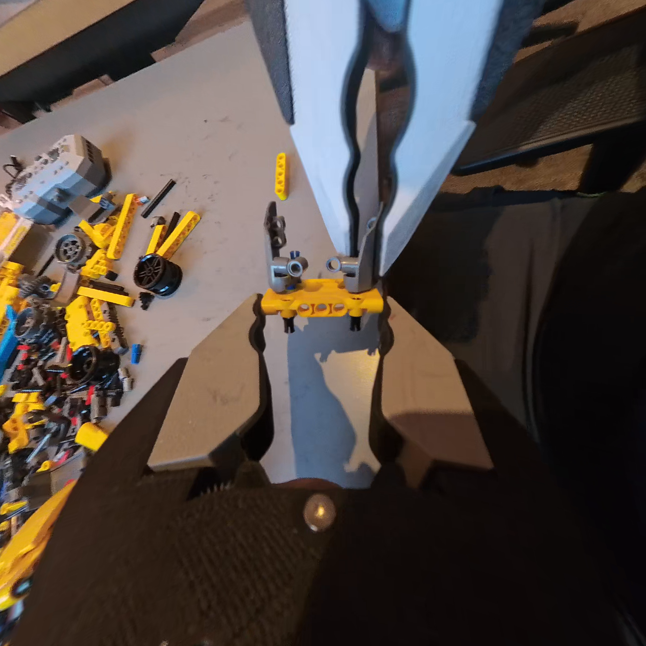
Tell me which of the spot at [384, 222] and the short yellow beam at pixel [280, 171] is more distant from the lens.
Answer: short yellow beam at pixel [280, 171]
Tell me which of the grey motor block at pixel [56, 181] and the black wheel at pixel [157, 274] is more distant from the lens.
Answer: grey motor block
Tell me which of the spot at [540, 212] and the spot at [414, 354] is more distant from the lens.
Answer: spot at [540, 212]
Tell me which of the spot at [307, 350] and the spot at [216, 403] is more distant from the lens.
Answer: spot at [307, 350]
Tell me which of the spot at [542, 426] and the spot at [95, 455] is more distant from the lens.
Answer: spot at [542, 426]
